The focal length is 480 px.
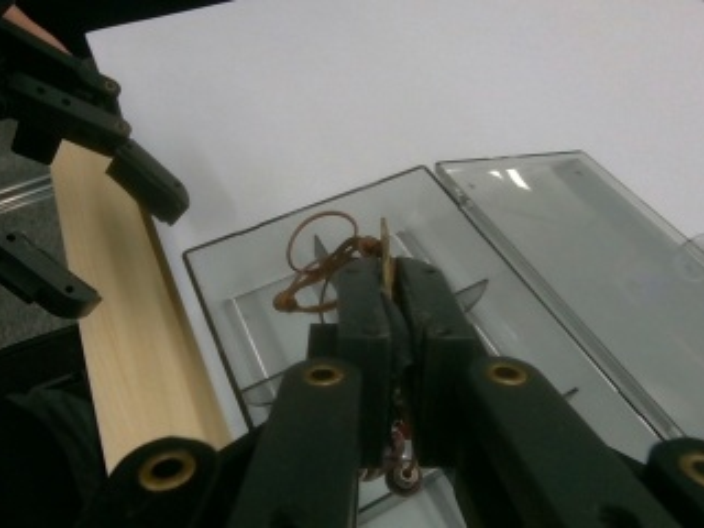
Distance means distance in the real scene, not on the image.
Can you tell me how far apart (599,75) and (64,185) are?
389mm

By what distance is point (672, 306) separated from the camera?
0.799ft

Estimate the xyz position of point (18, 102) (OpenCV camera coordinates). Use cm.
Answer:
(-14.0, -6.8, 19.6)

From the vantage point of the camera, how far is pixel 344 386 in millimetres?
68

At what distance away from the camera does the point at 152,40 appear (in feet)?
1.258

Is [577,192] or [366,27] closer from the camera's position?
[577,192]

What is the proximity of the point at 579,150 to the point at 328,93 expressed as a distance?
0.173 meters

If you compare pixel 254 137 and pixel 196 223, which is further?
pixel 254 137

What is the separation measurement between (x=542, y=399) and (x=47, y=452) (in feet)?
1.062

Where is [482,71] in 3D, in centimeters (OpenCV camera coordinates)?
(9.8, -14.5, 36.1)

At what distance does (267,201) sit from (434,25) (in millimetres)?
232

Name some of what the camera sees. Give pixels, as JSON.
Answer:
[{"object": "box", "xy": [205, 298]}]

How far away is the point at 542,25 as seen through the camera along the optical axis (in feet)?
1.311

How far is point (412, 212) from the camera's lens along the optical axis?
25.6 centimetres

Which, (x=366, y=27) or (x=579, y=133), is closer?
(x=579, y=133)

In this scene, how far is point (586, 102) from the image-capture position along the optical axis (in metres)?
0.341

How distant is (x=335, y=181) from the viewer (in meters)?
0.293

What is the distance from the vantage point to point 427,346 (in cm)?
7.5
